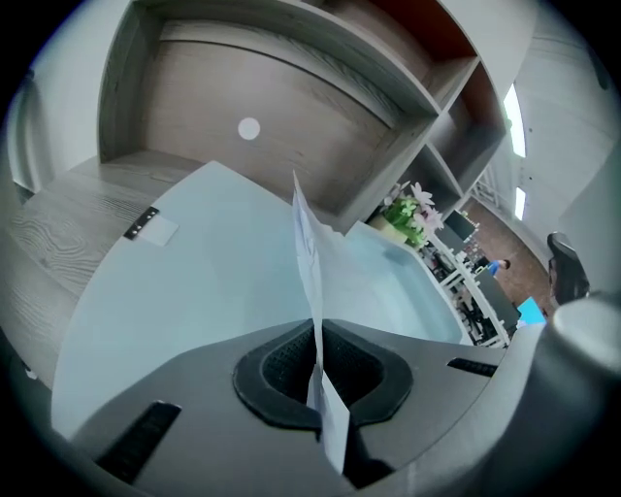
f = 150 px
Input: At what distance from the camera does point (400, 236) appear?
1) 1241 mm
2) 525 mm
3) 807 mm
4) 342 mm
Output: 4
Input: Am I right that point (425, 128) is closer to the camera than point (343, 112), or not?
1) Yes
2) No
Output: 1
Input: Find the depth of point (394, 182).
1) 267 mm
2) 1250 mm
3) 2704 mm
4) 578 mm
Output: 1
